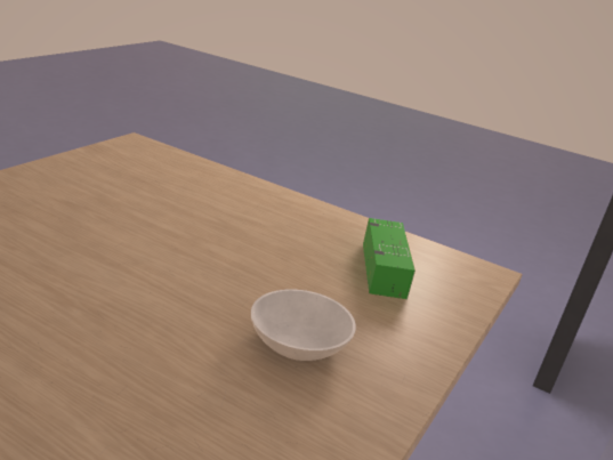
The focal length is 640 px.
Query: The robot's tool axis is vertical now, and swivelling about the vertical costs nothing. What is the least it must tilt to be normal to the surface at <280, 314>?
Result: 45°
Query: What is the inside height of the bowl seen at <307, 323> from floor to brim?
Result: 4 cm
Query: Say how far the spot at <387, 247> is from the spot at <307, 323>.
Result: 27 cm
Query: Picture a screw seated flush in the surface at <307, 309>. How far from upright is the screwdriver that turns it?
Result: 50°
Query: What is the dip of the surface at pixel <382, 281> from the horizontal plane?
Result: 90°
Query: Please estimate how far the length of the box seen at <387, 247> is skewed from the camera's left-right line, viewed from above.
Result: 89°
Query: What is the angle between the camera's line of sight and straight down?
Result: 64°
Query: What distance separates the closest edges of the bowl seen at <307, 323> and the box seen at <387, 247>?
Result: 14 cm
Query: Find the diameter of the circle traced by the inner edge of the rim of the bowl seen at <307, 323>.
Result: 16 cm
